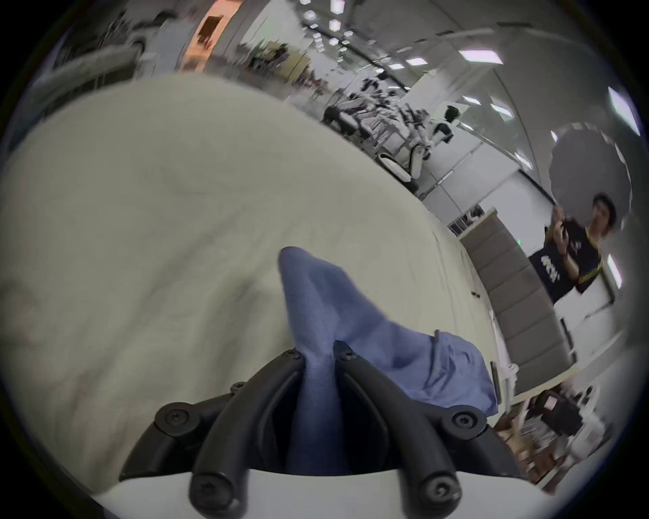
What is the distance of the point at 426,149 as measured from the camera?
2.027 m

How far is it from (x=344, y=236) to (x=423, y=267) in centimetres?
25.1

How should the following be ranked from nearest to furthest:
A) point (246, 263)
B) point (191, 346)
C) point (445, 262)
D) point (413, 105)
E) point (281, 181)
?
point (191, 346), point (246, 263), point (281, 181), point (445, 262), point (413, 105)

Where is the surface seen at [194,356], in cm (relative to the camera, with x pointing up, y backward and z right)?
(-7.7, -11.8, -10.4)

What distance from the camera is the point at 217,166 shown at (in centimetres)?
25.6

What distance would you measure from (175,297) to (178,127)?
0.376 m

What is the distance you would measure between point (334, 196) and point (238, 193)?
21.0 centimetres

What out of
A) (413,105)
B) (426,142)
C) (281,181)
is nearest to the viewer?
(281,181)

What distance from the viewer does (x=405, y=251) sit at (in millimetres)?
432

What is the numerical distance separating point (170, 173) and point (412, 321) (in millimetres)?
442

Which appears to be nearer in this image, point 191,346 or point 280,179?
point 191,346

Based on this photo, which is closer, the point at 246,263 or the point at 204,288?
the point at 204,288

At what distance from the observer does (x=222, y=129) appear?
329 millimetres

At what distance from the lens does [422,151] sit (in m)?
2.069

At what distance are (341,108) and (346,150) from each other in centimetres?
319.7

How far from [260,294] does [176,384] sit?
117 mm

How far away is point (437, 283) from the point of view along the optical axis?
0.445 meters

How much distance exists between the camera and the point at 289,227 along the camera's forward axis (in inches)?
10.38

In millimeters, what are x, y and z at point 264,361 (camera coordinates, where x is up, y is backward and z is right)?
(-88, -147, -53)

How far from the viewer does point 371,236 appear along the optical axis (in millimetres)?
380

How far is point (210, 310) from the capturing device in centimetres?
14.7

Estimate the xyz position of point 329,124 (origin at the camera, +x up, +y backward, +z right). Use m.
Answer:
(2.531, -2.996, 0.085)

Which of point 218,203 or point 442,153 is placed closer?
point 218,203
